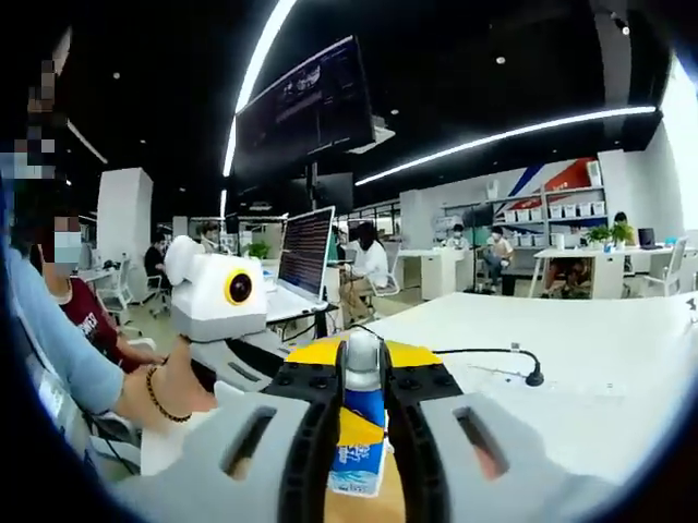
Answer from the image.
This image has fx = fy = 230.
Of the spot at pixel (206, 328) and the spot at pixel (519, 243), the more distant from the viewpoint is the spot at pixel (519, 243).
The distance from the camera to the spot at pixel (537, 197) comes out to 13 ft.
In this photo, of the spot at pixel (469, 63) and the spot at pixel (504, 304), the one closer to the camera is the spot at pixel (504, 304).
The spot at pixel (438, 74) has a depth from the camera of 7 ft.
